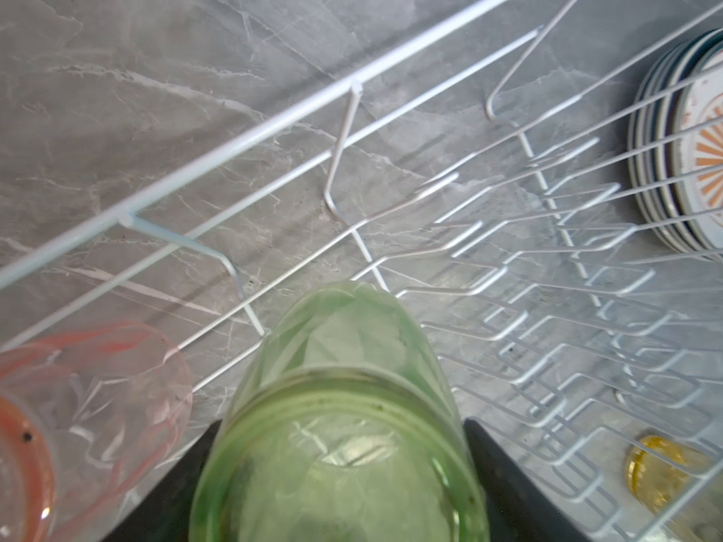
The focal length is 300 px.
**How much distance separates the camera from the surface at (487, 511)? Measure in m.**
0.079 m.

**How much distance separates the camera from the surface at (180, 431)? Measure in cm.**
19.5 cm.

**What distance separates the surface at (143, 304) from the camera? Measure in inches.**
7.5 in.

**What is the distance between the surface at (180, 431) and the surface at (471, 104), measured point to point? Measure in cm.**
30.6 cm.

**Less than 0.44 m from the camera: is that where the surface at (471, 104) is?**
Yes.

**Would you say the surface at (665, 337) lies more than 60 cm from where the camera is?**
No.

